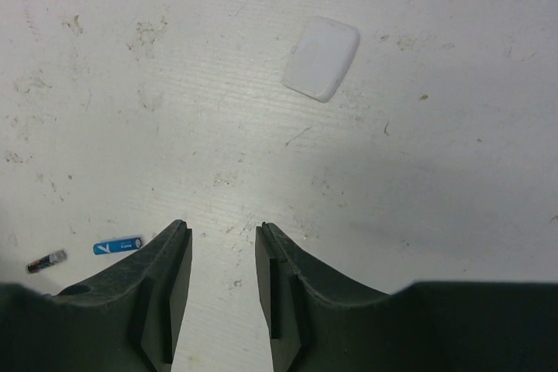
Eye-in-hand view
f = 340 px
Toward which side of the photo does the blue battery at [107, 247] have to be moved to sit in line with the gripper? Right
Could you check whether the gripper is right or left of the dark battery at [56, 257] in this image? Right
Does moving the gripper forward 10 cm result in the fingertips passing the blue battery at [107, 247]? Yes
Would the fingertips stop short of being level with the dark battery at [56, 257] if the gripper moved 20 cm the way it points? No
